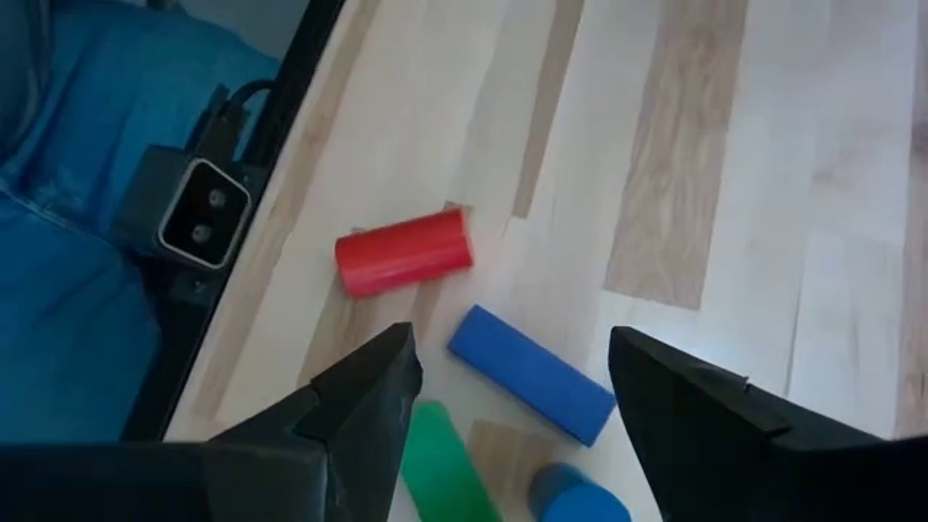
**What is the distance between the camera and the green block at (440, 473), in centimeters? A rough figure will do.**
Somewhere near 20 cm.

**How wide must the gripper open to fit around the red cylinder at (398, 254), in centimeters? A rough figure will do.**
Around 3 cm, I'd say.

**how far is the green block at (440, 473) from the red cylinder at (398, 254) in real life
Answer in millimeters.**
Looks like 96 mm.

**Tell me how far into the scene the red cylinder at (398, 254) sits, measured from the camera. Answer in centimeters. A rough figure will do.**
It's about 21 cm away.

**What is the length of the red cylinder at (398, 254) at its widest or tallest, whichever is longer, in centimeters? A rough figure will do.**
Best guess, 6 cm.

